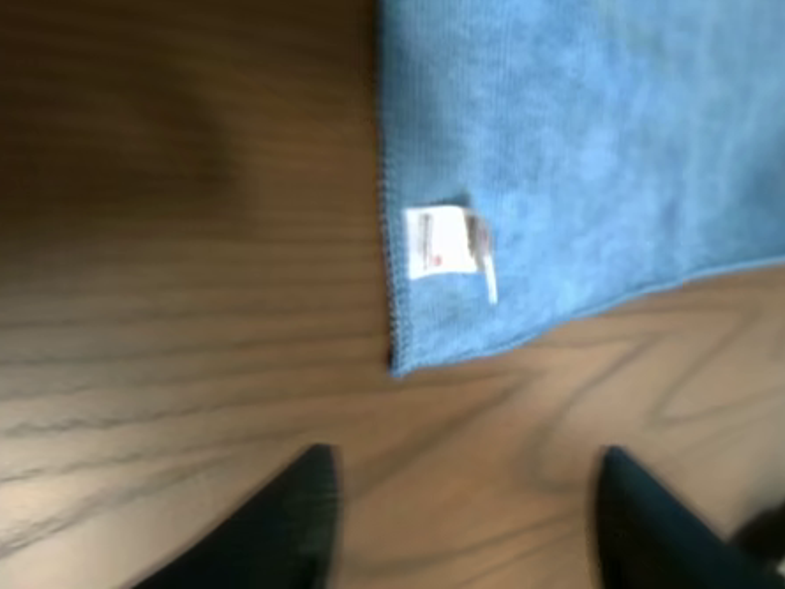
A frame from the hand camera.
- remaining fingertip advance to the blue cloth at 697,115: 17.1 centimetres
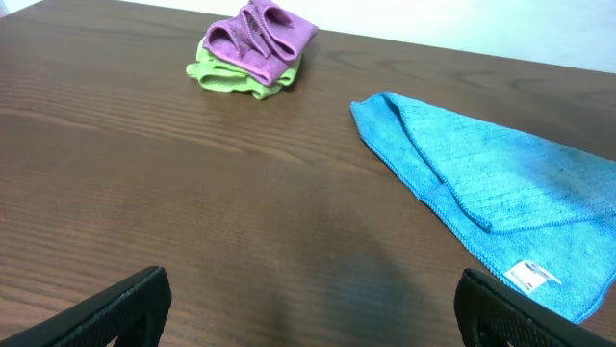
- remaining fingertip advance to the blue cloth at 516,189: 21.3 centimetres
